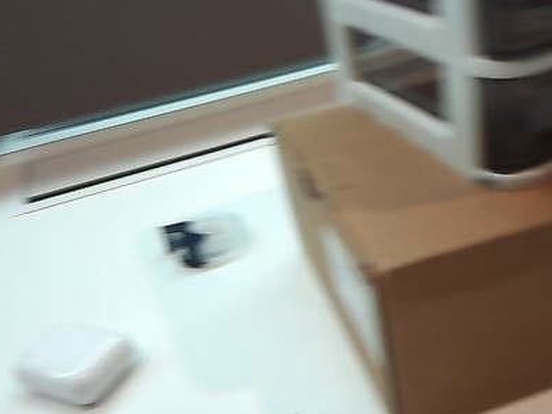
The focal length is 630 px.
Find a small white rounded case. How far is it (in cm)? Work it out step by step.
Position in the image: (78, 364)
Opposite edges: (28, 350), (124, 377)
Size in pixels = √((124 − 28)² + (377 − 350)²) = 100 px
Physical size ≈ 5.1 cm
Depth = focal length × physical size ÷ size in pixels = 630 × 5.1 ÷ 100 = 32.1 cm
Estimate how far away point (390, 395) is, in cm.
26.6
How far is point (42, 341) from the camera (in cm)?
32.9
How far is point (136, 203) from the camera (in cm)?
49.5
